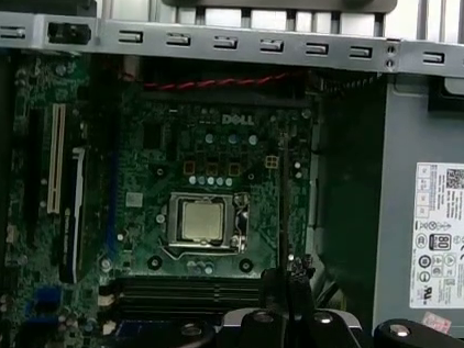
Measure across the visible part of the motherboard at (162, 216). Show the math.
True span ≈ 24.3 cm
Edges: (8, 205), (307, 228)
Span in the image = sqrt((307 - 8)^2 + (228 - 205)^2) = 300 px
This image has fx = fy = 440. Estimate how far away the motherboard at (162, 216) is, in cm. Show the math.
Depth = focal length * true span / span in the image = 440 * 24.3 / 300 = 35.6 cm
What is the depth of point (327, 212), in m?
0.349
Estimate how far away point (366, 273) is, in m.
0.241
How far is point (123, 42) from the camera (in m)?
0.202
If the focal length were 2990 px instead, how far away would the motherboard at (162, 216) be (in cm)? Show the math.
Depth = focal length * true span / span in the image = 2990 * 24.3 / 300 = 242.2 cm
